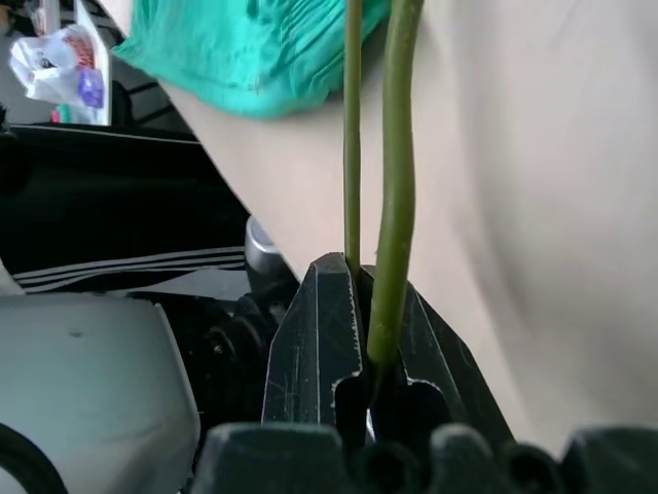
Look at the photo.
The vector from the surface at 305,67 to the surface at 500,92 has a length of 73 mm.
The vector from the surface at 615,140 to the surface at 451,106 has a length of 48 mm.
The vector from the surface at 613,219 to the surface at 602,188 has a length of 8 mm.
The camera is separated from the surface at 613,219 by 103 mm.
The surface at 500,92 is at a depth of 121 mm.
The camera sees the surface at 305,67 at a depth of 157 mm.
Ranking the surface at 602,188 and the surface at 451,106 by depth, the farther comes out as the surface at 451,106.
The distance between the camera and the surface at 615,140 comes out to 102 mm.
